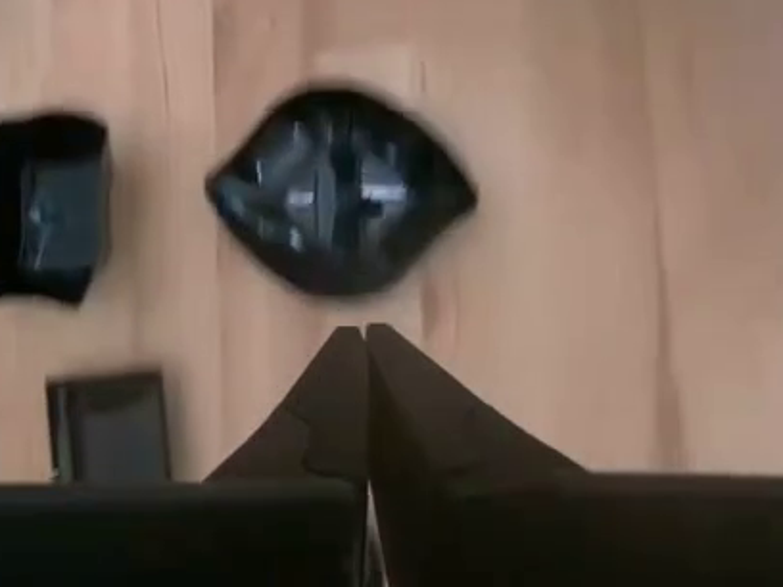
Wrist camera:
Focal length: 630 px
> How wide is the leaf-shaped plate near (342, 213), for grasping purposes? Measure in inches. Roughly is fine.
3in.
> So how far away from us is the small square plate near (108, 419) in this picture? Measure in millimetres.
285mm.
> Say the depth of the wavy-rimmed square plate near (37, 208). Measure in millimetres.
302mm.
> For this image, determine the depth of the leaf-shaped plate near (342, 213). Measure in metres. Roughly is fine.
0.24m.
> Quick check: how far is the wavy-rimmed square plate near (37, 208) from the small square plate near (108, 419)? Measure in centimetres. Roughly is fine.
11cm.
